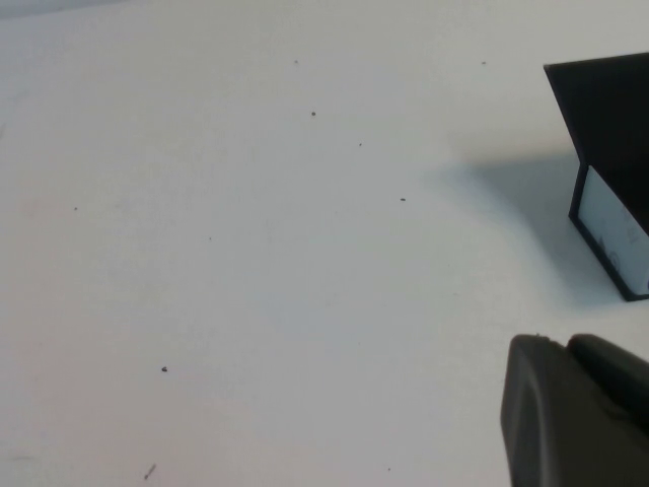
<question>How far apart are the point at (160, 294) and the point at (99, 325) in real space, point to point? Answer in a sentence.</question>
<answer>In the real scene, the point at (160, 294) and the point at (99, 325) are separated by 3.9 centimetres, point to point.</answer>
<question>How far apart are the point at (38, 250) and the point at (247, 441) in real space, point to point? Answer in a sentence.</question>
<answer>In the real scene, the point at (38, 250) and the point at (247, 441) are separated by 23.3 centimetres, point to point.</answer>
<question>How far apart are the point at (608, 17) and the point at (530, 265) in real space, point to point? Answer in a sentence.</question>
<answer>In the real scene, the point at (608, 17) and the point at (530, 265) are separated by 34.5 centimetres, point to point.</answer>
